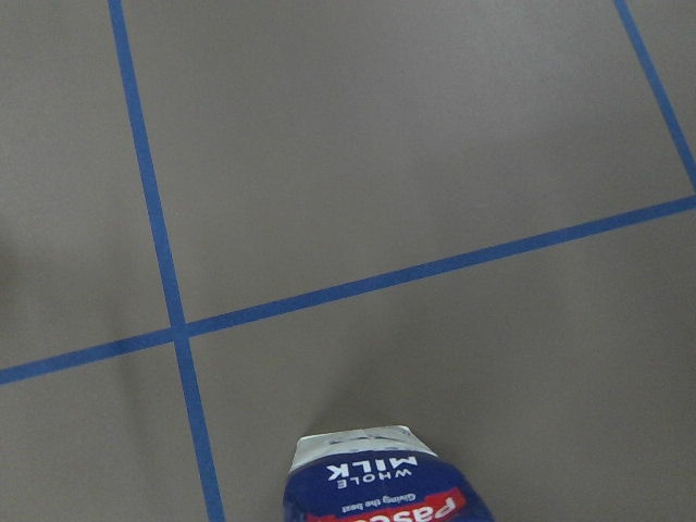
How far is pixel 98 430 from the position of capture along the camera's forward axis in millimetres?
328

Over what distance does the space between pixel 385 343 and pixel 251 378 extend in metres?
0.09

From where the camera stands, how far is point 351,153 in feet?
1.24

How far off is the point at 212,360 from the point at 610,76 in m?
0.37

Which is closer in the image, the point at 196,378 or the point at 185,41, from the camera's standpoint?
the point at 196,378

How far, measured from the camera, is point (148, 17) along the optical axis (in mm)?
393

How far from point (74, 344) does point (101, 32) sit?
23.8 cm

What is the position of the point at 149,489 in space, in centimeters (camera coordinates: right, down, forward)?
(-12.7, 14.4, 32.2)

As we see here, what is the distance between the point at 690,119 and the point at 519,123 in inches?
5.45

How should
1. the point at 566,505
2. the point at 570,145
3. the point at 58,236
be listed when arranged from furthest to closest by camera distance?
the point at 570,145, the point at 58,236, the point at 566,505

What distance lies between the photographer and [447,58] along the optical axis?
398 mm

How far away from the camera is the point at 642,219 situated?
14.83 inches

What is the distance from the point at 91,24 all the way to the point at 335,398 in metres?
0.34

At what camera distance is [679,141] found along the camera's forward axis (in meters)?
0.39

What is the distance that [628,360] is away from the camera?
353mm

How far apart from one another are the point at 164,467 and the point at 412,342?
18.1 cm

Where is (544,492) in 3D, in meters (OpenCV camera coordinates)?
(0.129, 0.150, 0.332)

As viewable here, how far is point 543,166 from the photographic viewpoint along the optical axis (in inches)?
15.03

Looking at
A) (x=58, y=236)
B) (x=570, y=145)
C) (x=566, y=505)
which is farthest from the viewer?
(x=570, y=145)

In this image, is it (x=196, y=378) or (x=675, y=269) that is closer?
(x=196, y=378)

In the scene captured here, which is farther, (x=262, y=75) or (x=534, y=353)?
(x=262, y=75)

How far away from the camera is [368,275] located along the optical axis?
0.36 meters

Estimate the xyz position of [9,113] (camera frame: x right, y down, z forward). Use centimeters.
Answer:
(-25.0, -11.1, 37.1)
